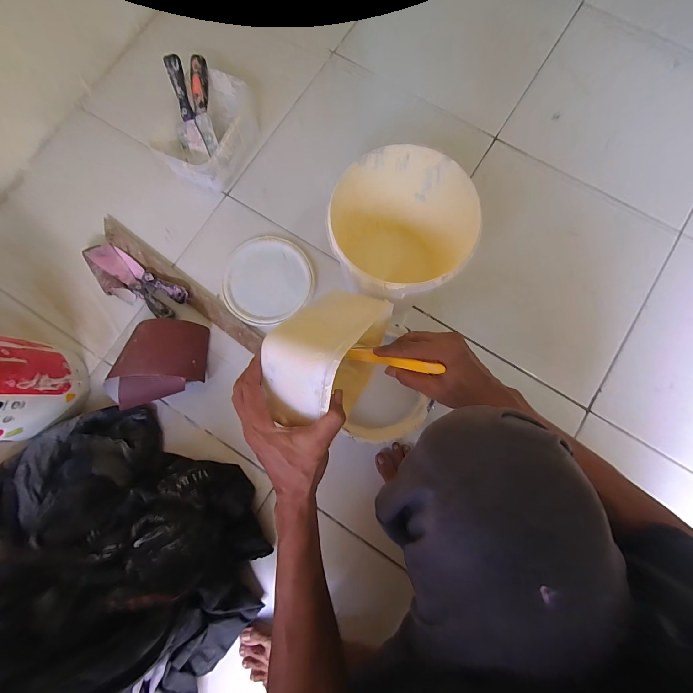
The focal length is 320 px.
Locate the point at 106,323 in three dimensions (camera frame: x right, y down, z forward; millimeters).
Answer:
(-469, -45, 630)

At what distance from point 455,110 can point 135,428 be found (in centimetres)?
89.1

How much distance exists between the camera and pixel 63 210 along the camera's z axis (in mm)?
684

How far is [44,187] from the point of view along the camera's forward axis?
678 millimetres

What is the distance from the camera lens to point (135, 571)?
1.419 feet

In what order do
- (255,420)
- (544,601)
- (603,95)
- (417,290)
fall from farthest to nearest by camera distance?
1. (603,95)
2. (417,290)
3. (255,420)
4. (544,601)

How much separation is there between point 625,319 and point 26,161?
1.25 metres

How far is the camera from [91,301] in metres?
0.64

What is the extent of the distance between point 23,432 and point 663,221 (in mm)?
1202

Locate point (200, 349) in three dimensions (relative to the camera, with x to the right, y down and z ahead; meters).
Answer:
(-0.265, 0.005, 0.585)

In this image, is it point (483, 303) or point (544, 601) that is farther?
point (483, 303)

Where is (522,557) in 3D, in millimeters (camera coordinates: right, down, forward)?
(93, 111, 169)

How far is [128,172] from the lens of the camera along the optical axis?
710 mm

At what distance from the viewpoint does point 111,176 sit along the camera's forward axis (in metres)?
0.71

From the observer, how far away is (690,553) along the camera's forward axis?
25.7 cm

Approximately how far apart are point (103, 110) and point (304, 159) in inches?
17.41

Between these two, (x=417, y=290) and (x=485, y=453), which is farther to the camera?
(x=417, y=290)

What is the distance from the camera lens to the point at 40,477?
51.8 cm

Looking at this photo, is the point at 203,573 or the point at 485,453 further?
the point at 203,573

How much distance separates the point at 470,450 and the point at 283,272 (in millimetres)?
521

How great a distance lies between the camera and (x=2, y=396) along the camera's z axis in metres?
0.46

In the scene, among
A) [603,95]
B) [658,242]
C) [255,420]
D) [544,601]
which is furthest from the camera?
[603,95]

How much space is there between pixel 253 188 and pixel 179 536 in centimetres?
63.5
